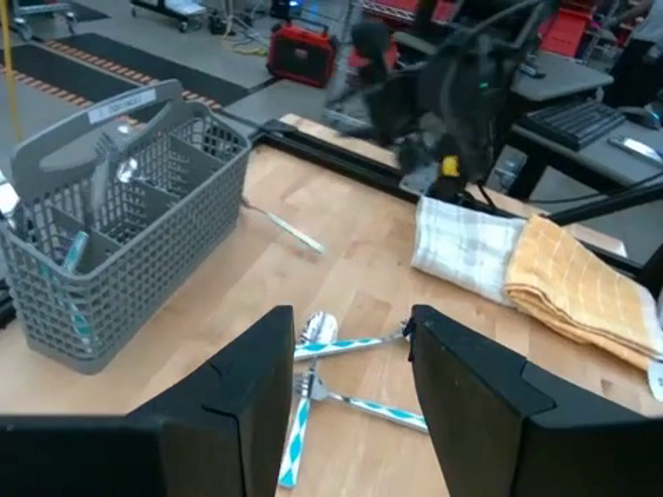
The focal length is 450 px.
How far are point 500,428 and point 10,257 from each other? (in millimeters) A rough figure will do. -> about 391 mm
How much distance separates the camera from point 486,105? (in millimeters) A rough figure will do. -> about 439 mm
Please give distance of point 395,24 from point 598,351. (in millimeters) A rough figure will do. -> about 2146 mm
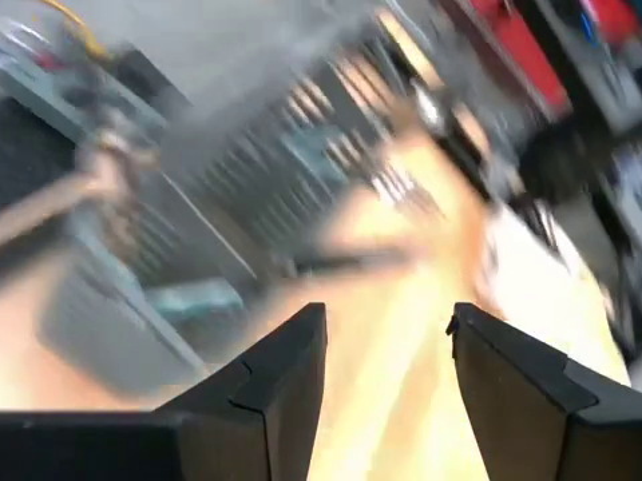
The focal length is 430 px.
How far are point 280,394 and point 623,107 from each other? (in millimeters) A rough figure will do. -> about 1281 mm
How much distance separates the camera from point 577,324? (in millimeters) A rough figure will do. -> about 619 mm
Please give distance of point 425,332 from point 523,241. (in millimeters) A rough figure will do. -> about 265 mm
